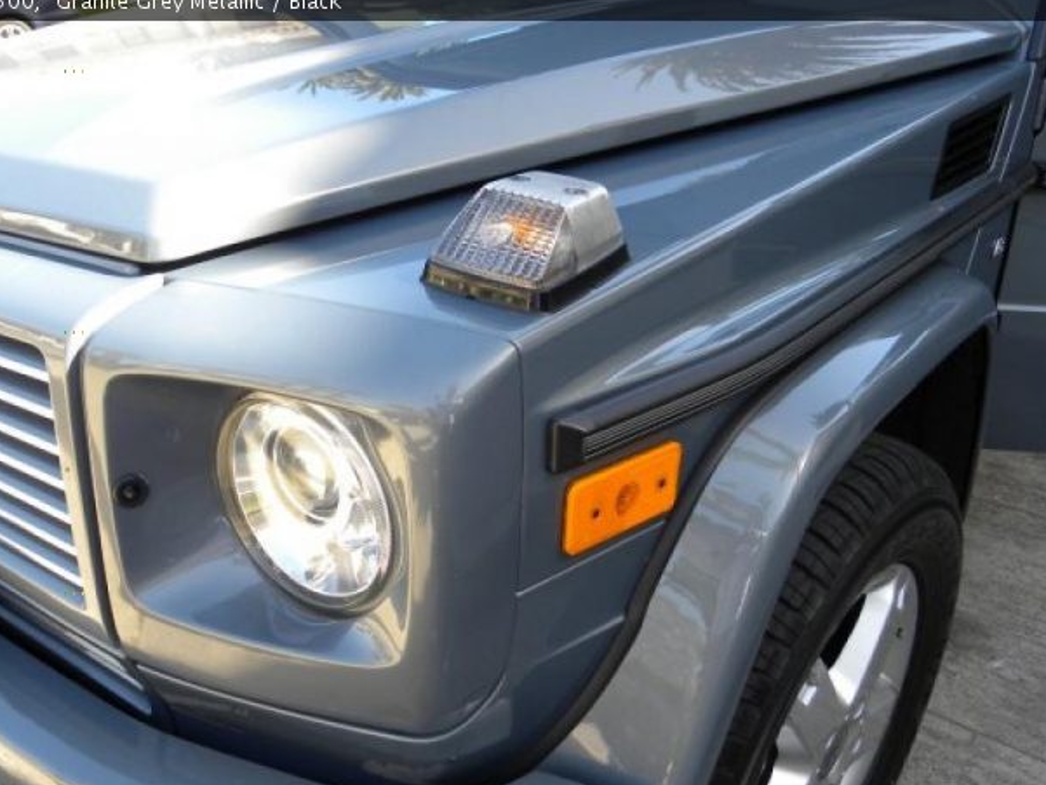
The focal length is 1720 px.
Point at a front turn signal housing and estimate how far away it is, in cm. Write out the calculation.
Position in the image: (528, 241)
Opposite edges: (423, 272), (618, 216)
Size in pixels = sqrt((618 - 423)^2 + (272 - 216)^2) = 203 px
Physical size: about 15.1 cm
Distance = focal length * physical size / size in pixels = 1720 * 15.1 / 203 = 127.9 cm
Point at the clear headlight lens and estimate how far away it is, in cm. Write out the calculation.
Position in the image: (307, 500)
Opposite edges: (249, 397), (364, 601)
Size in pixels = sqrt((364 - 249)^2 + (601 - 397)^2) = 234 px
Physical size: about 18.1 cm
Distance = focal length * physical size / size in pixels = 1720 * 18.1 / 234 = 133.0 cm
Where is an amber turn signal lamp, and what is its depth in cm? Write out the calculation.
Position in the image: (620, 496)
Opposite edges: (563, 536), (683, 456)
Size in pixels = sqrt((683 - 563)^2 + (536 - 456)^2) = 144 px
Physical size: about 11.2 cm
Distance = focal length * physical size / size in pixels = 1720 * 11.2 / 144 = 133.8 cm
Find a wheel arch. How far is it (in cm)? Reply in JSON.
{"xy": [761, 549], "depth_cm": 136.4}
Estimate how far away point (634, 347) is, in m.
1.328
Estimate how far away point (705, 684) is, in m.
1.357
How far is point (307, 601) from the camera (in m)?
1.351
